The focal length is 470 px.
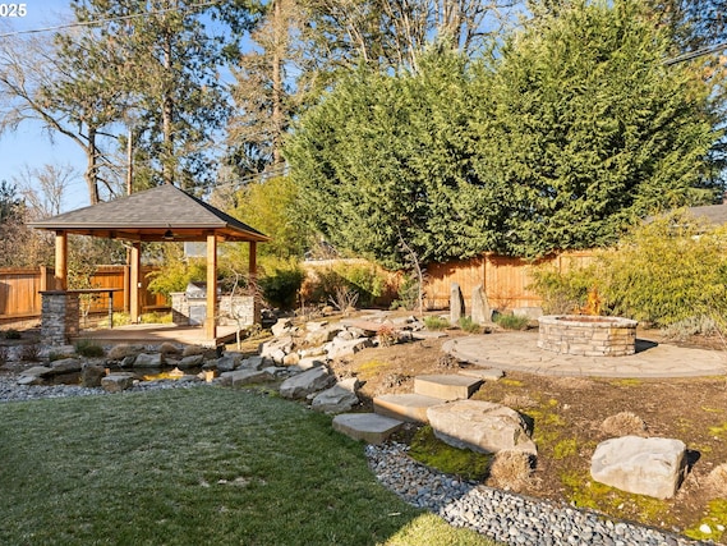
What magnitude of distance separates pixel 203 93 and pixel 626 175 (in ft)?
64.6

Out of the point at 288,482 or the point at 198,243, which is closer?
the point at 288,482

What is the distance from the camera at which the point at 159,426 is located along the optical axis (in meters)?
4.85

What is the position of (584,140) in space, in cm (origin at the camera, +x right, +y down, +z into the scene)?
(548, -329, 1157)

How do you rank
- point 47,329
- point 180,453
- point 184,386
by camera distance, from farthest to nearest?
1. point 47,329
2. point 184,386
3. point 180,453

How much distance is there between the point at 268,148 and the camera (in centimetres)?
2269

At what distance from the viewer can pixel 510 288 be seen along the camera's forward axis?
546 inches

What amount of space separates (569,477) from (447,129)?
10.8 m

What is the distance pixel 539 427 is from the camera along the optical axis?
4.36 m

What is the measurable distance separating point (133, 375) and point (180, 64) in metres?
19.7

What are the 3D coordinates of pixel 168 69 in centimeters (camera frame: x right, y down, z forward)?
(-921, -959, 2262)

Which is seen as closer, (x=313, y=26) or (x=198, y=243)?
(x=198, y=243)

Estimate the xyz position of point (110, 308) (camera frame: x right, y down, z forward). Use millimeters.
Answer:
(-6486, 919, 12348)

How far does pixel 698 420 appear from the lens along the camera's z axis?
4.16 m

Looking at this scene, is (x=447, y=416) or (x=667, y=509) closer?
(x=667, y=509)

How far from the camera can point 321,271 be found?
16.0 m

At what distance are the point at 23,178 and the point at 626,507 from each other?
27.1 metres

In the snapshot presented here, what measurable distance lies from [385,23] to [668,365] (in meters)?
18.6

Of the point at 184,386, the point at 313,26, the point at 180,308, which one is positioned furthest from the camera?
the point at 313,26

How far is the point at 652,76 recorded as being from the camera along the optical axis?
11.4m

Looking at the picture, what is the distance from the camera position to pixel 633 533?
3.03 m

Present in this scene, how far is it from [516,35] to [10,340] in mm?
15313

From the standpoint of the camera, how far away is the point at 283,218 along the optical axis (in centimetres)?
1701
